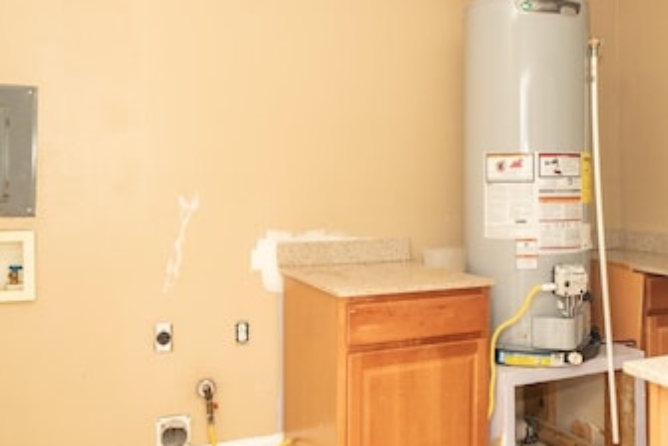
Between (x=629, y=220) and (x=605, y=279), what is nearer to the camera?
(x=605, y=279)

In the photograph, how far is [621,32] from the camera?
10.7ft

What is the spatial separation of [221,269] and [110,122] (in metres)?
0.69

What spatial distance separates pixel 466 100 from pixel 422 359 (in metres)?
1.04

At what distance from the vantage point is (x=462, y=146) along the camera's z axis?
295 centimetres

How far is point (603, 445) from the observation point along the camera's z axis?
2.68 meters

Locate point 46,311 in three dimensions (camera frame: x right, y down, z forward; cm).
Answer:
(-101, 31, 243)

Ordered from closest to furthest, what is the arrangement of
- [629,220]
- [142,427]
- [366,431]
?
[366,431] < [142,427] < [629,220]

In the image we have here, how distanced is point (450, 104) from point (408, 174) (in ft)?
1.25

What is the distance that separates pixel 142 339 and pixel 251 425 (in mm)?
551

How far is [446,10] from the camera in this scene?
2.92 metres

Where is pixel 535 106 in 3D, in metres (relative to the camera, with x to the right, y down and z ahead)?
(0.75, -0.43, 2.36)

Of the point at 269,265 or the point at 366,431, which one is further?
the point at 269,265

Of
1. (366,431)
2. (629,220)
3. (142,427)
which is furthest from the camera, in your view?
(629,220)

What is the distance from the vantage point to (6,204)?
93.2 inches

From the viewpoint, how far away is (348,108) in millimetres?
2775

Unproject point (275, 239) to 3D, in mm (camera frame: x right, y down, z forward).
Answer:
(-229, 65, 2684)

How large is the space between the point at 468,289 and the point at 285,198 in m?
0.86

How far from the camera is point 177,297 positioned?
257 cm

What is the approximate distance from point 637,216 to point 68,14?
271 cm

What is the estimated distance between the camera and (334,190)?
2.76 m

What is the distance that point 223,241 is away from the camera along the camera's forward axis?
8.58 ft

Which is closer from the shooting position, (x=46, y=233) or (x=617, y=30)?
(x=46, y=233)
